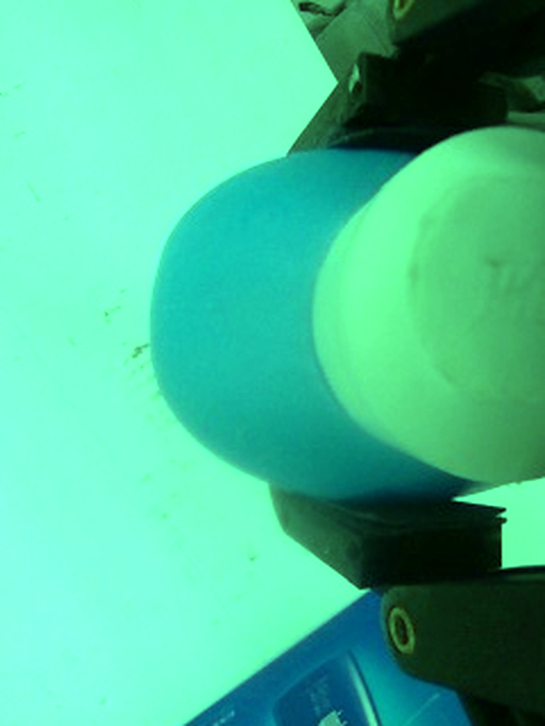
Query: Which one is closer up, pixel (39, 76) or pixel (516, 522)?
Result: Pixel (39, 76)
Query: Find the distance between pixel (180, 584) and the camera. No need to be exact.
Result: 36 centimetres
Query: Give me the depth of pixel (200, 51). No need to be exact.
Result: 38 centimetres
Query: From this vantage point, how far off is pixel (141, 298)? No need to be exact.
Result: 36 centimetres
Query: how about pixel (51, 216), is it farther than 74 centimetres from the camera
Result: No
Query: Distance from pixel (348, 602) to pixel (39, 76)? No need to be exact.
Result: 45 centimetres
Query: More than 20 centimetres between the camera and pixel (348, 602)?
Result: Yes
